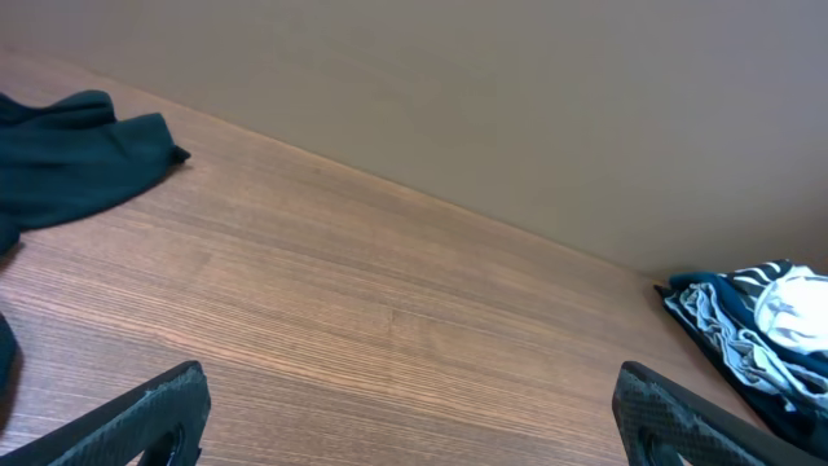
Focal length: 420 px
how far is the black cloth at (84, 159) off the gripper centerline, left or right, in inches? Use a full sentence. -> In the left-right direction, the black cloth at (84, 159) is displaced from the claw by 11.4 in to the left.
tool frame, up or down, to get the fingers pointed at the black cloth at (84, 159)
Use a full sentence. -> In the gripper frame, pointing straight at the black cloth at (84, 159) requires the gripper to move down.
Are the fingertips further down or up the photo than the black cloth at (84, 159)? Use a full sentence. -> The fingertips are further down in the photo.
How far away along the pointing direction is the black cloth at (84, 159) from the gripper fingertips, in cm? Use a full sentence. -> The fingertips would draw level with the black cloth at (84, 159) after a forward move of 28.5 cm.
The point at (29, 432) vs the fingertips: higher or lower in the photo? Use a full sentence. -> The point at (29, 432) is lower in the photo.
